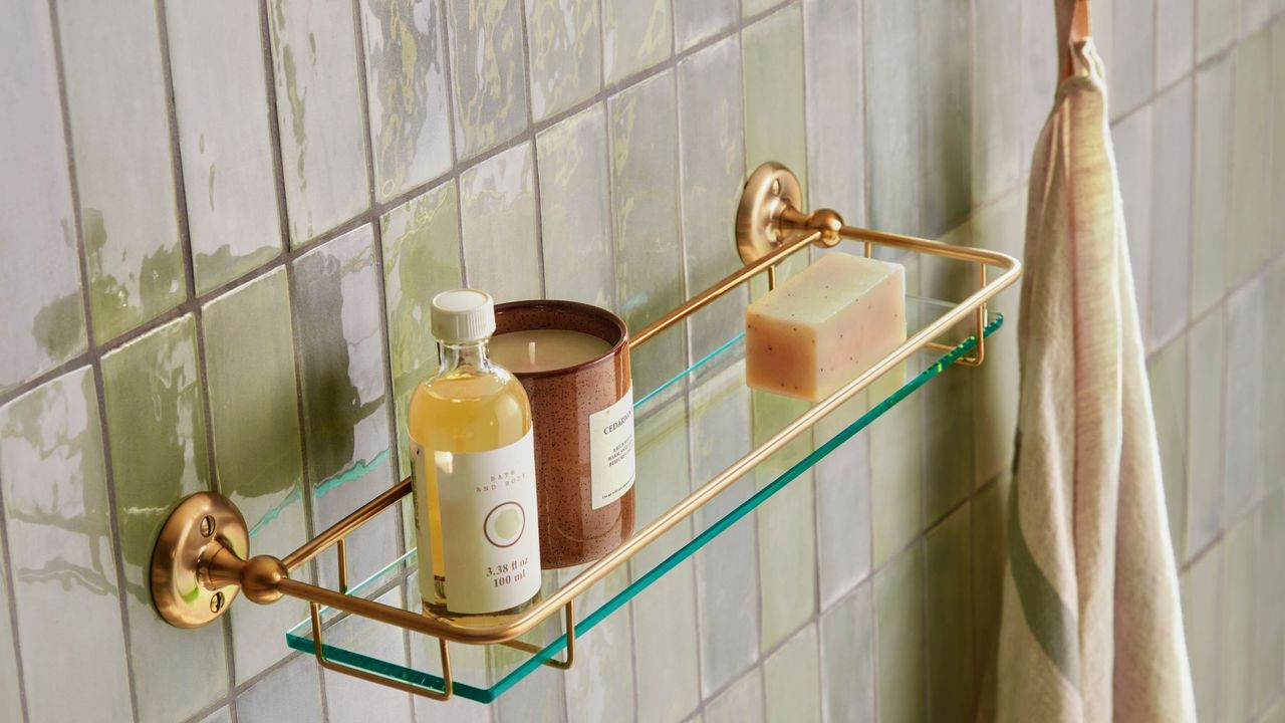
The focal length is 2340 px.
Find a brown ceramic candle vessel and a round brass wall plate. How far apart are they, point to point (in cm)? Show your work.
Brown ceramic candle vessel: pixel (574, 429), depth ≈ 88.4 cm
Round brass wall plate: pixel (187, 557), depth ≈ 85.1 cm
Difference in the image plane ≈ 14.7 cm
Depth difference = 88.4 - 85.1 = 3.3 cm
Distance = √(difference in the image plane² + depth difference²) = √(14.7² + 3.3²) = 15.1 cm
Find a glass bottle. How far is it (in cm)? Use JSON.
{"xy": [472, 472], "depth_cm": 83.4}
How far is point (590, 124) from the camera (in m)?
0.994
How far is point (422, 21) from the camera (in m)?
0.903
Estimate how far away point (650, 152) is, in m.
1.033
